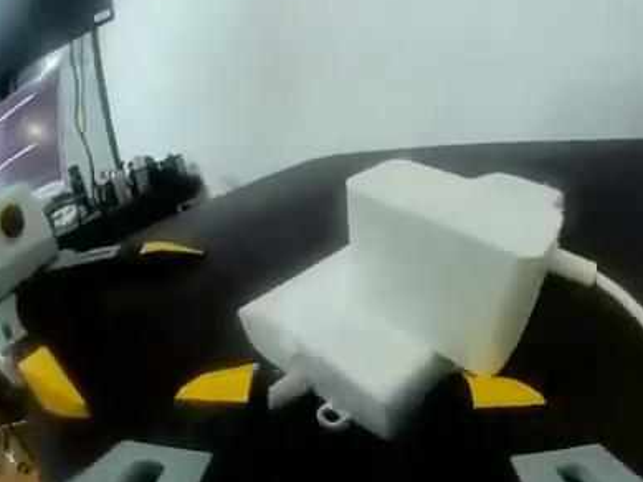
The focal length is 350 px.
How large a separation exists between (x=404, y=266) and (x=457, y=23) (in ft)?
1.863

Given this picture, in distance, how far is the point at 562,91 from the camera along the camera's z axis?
41.2cm

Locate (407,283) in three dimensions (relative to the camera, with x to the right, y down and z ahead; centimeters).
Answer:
(2.5, 1.3, 10.1)

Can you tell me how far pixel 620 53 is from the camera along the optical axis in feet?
1.038

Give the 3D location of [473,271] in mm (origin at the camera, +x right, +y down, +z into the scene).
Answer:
(37, 8, 80)

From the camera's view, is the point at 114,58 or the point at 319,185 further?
the point at 114,58

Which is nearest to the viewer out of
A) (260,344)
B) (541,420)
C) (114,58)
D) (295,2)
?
(541,420)

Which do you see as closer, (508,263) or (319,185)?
(508,263)

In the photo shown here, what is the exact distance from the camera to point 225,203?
575mm

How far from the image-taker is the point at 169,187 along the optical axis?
4.027ft

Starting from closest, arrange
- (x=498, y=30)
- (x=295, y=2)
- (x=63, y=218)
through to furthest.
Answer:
(x=498, y=30) → (x=295, y=2) → (x=63, y=218)

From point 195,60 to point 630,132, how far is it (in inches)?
47.72

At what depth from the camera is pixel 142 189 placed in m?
1.182

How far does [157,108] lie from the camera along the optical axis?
1.359 metres

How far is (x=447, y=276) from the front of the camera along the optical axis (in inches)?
3.43

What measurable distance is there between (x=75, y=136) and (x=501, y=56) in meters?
2.526

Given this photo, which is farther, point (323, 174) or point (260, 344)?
point (323, 174)

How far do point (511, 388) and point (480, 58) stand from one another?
1.855 feet

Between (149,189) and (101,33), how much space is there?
1515 mm

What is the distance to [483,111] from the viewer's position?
521 millimetres

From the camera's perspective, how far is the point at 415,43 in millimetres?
544

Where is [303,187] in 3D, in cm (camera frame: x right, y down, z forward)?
(-2.9, -8.3, 53.8)

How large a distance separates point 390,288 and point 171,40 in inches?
54.78
